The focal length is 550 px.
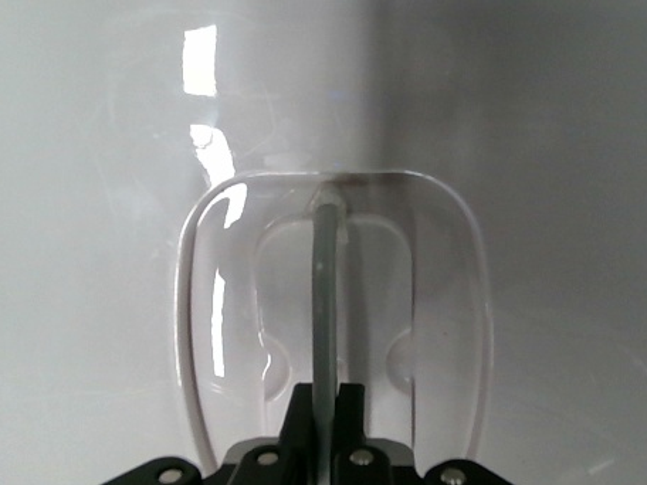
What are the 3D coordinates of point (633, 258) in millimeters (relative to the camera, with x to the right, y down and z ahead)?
(99, 5, 169)

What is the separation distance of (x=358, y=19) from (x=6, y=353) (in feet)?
0.497

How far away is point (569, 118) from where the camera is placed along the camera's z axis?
0.158 metres

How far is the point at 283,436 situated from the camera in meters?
0.134

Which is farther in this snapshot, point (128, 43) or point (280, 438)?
point (128, 43)

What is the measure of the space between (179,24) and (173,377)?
0.110 metres

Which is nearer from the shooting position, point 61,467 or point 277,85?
point 277,85

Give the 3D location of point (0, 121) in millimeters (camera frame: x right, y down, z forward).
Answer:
(-94, -36, 164)

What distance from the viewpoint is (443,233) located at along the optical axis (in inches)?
6.64

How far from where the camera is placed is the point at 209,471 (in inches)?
7.61

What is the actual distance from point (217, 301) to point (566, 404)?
121mm

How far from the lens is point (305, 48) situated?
15.5 centimetres

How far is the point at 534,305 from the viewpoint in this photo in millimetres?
174

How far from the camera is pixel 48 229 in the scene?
172 millimetres

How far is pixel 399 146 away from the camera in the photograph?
0.531 feet

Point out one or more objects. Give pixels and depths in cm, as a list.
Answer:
- thin handle (325, 290): 16.4 cm

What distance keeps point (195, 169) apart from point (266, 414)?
8.4cm

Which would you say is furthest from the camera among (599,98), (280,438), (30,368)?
(30,368)
